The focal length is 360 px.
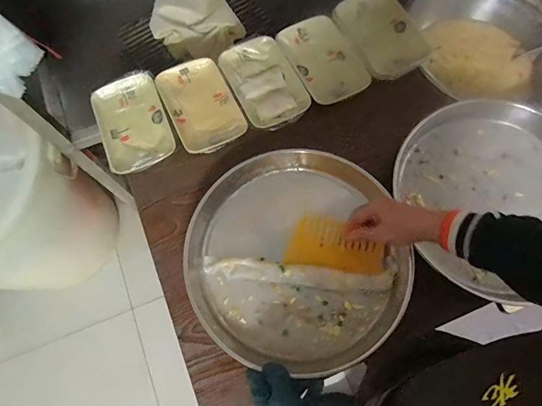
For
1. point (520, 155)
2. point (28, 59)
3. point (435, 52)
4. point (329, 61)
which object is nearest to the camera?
point (28, 59)

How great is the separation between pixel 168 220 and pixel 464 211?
0.52 meters

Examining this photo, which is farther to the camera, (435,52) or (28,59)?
(435,52)

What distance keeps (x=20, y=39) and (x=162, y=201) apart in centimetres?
30.6

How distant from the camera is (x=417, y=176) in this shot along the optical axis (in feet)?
2.13

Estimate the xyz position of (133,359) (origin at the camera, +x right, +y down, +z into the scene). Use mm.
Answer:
(-469, 536, 1233)

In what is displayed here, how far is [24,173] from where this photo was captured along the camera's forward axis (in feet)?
2.57

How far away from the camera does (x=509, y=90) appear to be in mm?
832

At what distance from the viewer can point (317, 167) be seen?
0.63 metres

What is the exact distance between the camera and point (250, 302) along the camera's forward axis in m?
0.58

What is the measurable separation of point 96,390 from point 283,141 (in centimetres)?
111.0

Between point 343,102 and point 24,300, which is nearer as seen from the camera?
point 343,102

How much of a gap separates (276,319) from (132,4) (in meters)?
1.02

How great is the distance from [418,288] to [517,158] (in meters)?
0.29

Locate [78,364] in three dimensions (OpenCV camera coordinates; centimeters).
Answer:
(-65.8, 55.1, 123.3)

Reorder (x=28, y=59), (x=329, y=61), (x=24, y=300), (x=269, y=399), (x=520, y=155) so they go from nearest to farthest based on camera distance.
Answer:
(x=269, y=399)
(x=28, y=59)
(x=520, y=155)
(x=329, y=61)
(x=24, y=300)

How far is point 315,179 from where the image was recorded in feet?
2.12

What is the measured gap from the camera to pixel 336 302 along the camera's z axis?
58.0 cm

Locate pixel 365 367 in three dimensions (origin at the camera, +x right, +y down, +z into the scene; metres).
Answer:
(0.142, 0.247, 0.541)

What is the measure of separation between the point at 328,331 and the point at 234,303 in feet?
0.50

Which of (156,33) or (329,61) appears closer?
(329,61)

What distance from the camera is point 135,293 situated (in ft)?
4.25

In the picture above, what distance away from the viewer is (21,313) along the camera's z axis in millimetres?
1251
